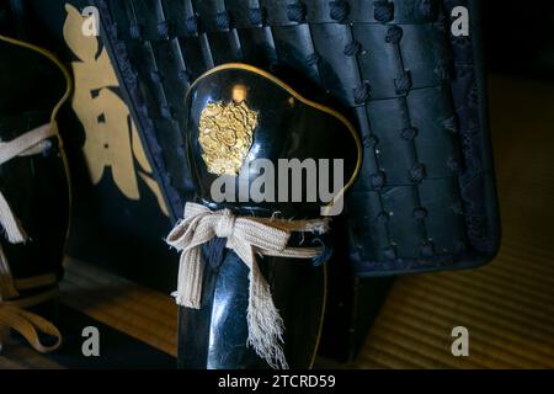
Tip to tip, the gold ornamental crest seen at x=227, y=133 measures about 7.0 centimetres.
The white cloth cord seen at x=246, y=250 is at a depth of 69.1 centimetres.
The width across the gold ornamental crest seen at x=227, y=133 works out to 4.1 centimetres.
The range from the camera to the gold ornamental crest seen at x=227, y=133 is 69.2 centimetres.
